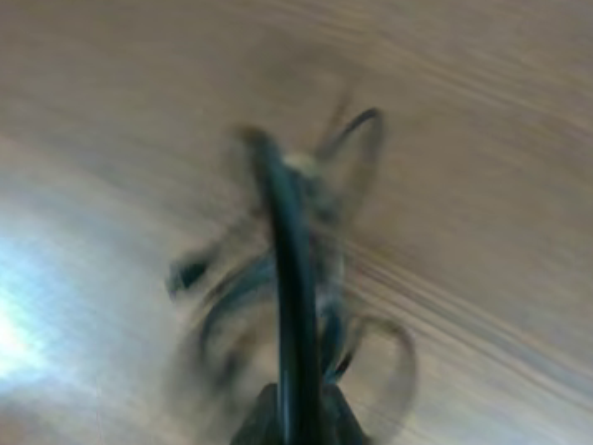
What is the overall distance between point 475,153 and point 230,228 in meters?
0.197

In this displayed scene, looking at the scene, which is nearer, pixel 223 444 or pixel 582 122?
pixel 582 122

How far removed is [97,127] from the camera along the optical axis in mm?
465

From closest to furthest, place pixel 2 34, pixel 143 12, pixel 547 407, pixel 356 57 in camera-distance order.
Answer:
1. pixel 547 407
2. pixel 356 57
3. pixel 143 12
4. pixel 2 34

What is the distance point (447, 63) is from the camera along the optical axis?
40.3cm

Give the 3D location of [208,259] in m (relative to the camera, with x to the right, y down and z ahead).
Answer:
(-0.071, 0.030, 0.436)

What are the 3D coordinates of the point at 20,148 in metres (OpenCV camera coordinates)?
(-0.245, -0.066, 0.480)

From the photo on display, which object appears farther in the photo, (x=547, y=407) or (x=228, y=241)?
(x=228, y=241)

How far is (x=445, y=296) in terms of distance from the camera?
394mm

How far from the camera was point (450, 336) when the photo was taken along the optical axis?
39.2 centimetres

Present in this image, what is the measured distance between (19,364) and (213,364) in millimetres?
179

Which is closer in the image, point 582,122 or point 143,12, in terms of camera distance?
point 582,122

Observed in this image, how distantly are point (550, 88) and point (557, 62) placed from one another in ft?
0.066

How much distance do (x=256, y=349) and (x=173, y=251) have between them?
10.4 cm

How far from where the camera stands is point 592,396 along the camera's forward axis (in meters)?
0.369

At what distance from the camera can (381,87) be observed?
41.3cm

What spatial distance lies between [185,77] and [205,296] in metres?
0.182

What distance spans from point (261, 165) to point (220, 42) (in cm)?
11.0

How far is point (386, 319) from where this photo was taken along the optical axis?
40.3cm

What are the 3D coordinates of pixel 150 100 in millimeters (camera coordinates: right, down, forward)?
(-123, -103, 455)

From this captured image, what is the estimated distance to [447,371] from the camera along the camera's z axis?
391mm

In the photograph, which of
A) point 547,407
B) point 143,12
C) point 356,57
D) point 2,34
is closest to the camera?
point 547,407

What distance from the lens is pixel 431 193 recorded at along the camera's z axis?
40.0 cm
